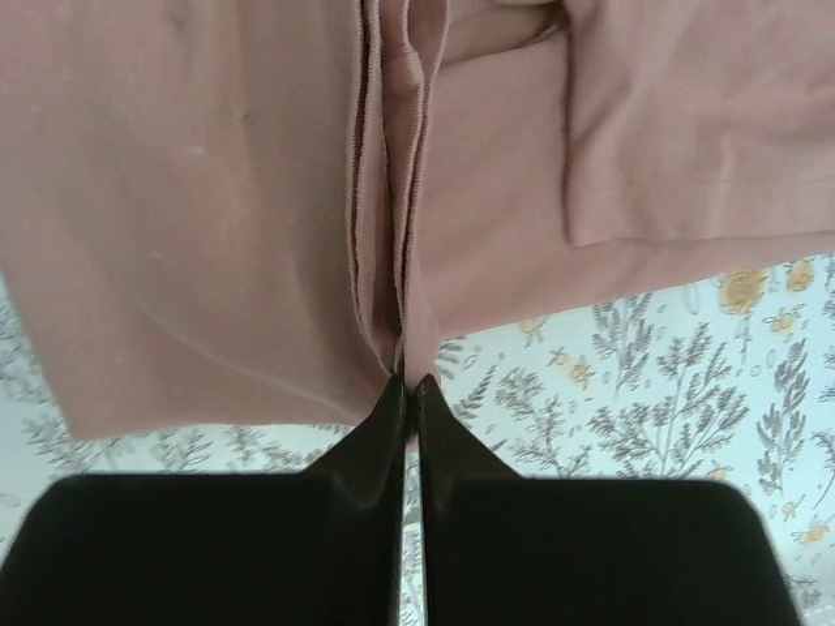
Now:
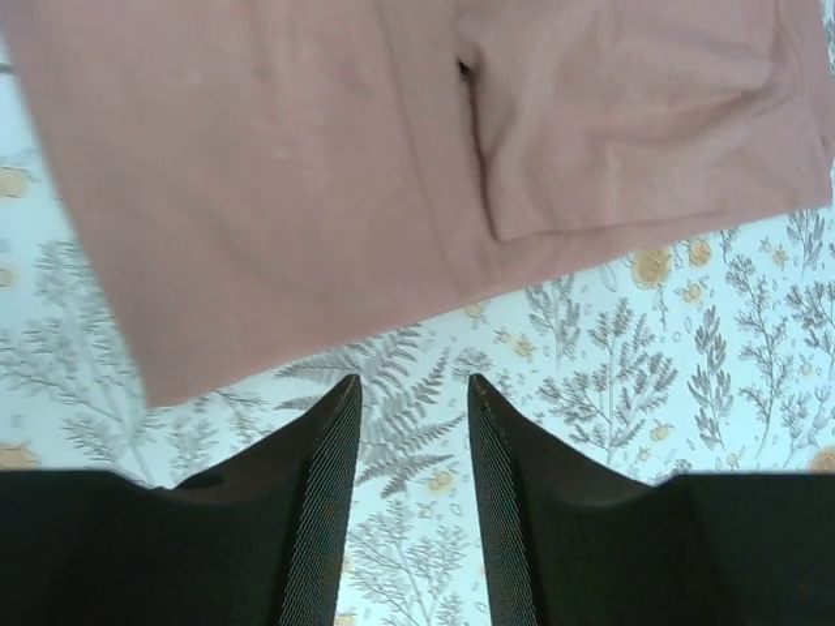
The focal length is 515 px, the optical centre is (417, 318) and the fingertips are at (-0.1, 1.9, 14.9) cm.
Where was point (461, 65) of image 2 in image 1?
[563, 9]
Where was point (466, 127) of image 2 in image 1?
[558, 94]
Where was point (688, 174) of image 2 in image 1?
[813, 183]
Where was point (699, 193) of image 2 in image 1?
[821, 208]
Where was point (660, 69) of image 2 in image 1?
[815, 44]
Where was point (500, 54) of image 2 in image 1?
[624, 6]
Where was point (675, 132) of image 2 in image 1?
[807, 128]
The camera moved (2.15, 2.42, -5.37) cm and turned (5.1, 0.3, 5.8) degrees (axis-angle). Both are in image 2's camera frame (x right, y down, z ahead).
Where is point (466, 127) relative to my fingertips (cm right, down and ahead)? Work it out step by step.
Match in image 1: (558, 94)
Lens distortion: small
Corrected for the turn = (558, 94) rotated by (-5.1, -0.3, -5.8) degrees = (530, 134)
Shift in x = 530 - 466 = 64 px
Pixels from centre = 530 - 417 = 113 px
Depth = (focal length * move right - pixels from centre * move ahead) / shift = (515 * 2.15 - 113 * (-5.37)) / 64 = (1107.25 - (-606.81)) / 64 = 1714.06 / 64 = 26.8 cm
Right of the camera = (x - centre x) * depth / focal length = (466 - 417) * 26.8 / 515 = 2.5 cm
Down from the camera = (y - centre y) * depth / focal length = (127 - 318) * 26.8 / 515 = -9.9 cm
From the fingertips = (right, down, depth) - fingertips = (2.5, -9.9, 26.8) - (-0.1, 1.9, 14.9) = (2.6, -11.8, 11.9) cm
Between the fingers? no
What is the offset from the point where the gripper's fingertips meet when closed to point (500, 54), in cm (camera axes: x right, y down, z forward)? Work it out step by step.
Match in image 1: (624, 6)
Lens distortion: small
Corrected for the turn = (624, 6) rotated by (-5.1, -0.3, -5.8) degrees = (582, 48)
Shift in x = 582 - 500 = 82 px
Pixels from centre = 582 - 417 = 165 px
Depth = (focal length * move right - pixels from centre * move ahead) / shift = (515 * 2.15 - 165 * (-5.37)) / 82 = (1107.25 - (-886.05)) / 82 = 1993.3 / 82 = 24.3 cm
Right of the camera ~ 3.9 cm
Down from the camera ~ -12.6 cm
From the fingertips = (right, down, depth) - fingertips = (3.9, -12.6, 24.3) - (-0.1, 1.9, 14.9) = (4.0, -14.5, 9.4) cm
Between the fingers? no
